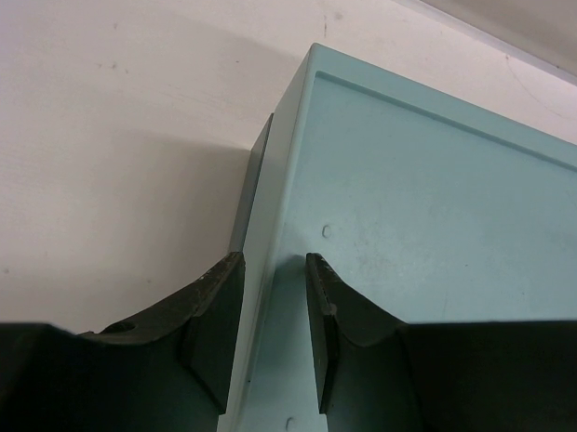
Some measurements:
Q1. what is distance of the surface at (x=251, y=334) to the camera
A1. 0.149 m

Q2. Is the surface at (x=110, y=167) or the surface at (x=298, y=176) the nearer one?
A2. the surface at (x=298, y=176)

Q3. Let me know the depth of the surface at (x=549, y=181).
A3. 0.209 m

